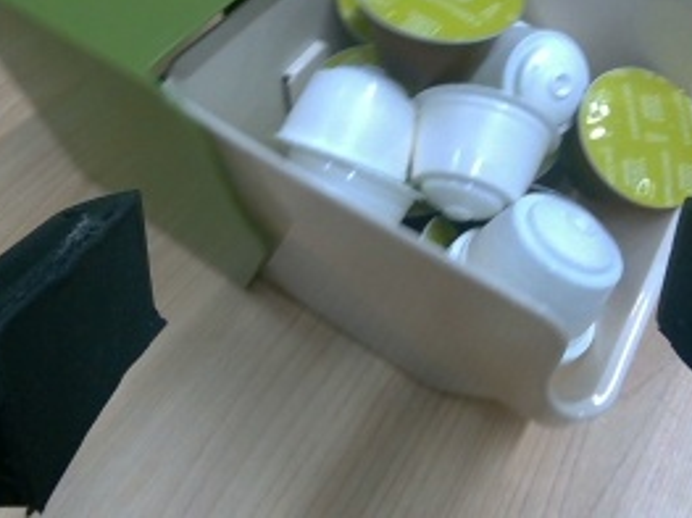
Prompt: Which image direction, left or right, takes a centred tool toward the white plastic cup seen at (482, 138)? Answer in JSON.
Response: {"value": "right"}

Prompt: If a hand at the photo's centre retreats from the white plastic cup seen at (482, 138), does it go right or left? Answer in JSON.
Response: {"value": "left"}

